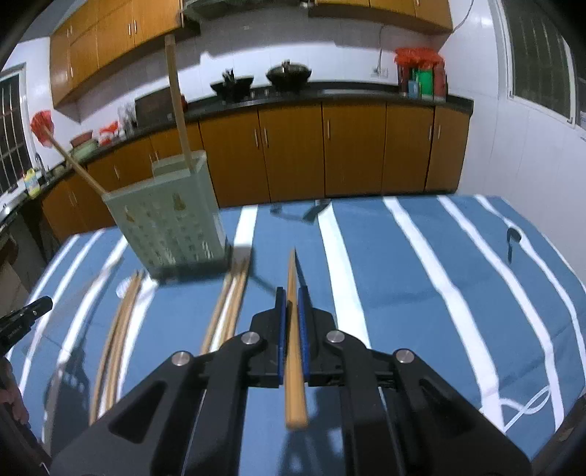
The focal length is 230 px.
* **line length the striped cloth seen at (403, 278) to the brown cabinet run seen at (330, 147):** 4 ft
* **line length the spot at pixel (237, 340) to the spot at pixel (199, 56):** 7 ft
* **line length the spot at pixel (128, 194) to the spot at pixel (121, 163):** 5 ft
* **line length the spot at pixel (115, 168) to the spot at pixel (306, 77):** 5 ft
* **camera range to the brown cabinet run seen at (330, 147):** 4 ft
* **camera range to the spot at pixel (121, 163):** 4 ft
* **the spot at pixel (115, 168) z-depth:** 4 ft
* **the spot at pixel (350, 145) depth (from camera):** 4 ft
